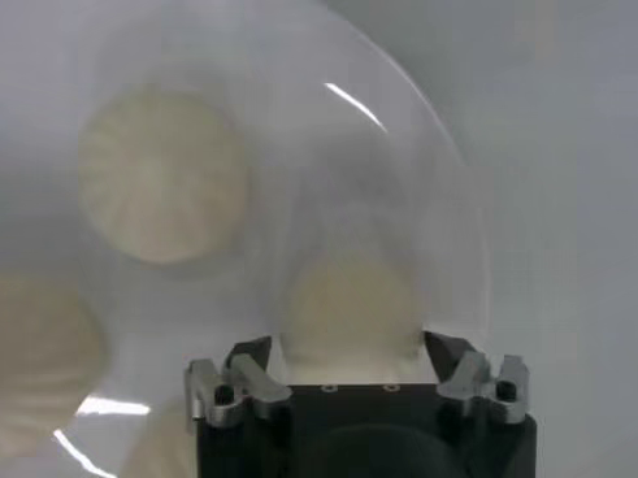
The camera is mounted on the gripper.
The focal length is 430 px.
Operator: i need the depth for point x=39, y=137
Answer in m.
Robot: approx. 0.203 m
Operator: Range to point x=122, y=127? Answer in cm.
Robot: approx. 21.3 cm
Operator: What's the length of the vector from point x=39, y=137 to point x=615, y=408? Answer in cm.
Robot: approx. 39.7 cm
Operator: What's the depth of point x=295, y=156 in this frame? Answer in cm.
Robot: approx. 23.6 cm
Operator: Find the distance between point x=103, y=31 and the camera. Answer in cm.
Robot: approx. 20.2 cm
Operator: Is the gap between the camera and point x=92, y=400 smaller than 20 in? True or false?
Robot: true
